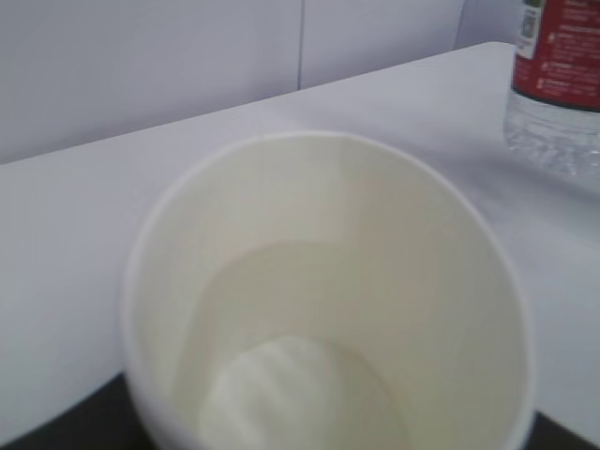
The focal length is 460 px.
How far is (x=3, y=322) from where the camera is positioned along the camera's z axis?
194 millimetres

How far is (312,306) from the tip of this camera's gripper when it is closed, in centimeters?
2.3

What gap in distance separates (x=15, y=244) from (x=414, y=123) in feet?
1.024

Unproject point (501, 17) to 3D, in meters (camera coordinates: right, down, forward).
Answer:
(0.260, -0.249, 0.603)

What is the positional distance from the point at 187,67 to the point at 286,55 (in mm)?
100

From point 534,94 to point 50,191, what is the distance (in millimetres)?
269

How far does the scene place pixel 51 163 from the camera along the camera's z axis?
30.2 centimetres

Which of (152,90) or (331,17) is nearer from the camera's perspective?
(152,90)

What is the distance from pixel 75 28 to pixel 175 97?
0.294 ft

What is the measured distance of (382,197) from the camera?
0.370ft

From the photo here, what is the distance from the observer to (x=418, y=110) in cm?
43.1

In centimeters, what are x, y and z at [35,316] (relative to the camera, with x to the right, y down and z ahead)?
(-11.3, 4.6, 19.9)

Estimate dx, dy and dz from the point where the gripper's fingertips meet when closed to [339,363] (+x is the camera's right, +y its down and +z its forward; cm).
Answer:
(1.0, 1.7, 2.7)

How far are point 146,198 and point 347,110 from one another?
21.1cm

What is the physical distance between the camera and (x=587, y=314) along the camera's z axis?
228 millimetres

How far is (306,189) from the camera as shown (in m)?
0.117

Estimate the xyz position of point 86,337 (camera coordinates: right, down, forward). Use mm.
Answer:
(-88, 53, 191)

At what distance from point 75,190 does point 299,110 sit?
0.202 meters

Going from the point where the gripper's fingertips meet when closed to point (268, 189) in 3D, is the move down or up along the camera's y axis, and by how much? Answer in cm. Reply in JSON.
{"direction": "up", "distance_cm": 3.7}

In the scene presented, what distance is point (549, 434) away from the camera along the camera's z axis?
6.9 centimetres

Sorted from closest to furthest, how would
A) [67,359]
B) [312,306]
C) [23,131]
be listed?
[312,306] < [67,359] < [23,131]

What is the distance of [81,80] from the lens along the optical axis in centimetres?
31.3

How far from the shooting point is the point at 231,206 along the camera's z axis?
0.360 feet

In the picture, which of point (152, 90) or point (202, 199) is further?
point (152, 90)

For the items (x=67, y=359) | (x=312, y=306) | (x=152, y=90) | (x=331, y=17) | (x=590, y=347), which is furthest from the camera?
(x=331, y=17)

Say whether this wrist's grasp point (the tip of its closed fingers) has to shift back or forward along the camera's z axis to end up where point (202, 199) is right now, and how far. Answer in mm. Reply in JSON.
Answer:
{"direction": "back", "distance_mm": 19}
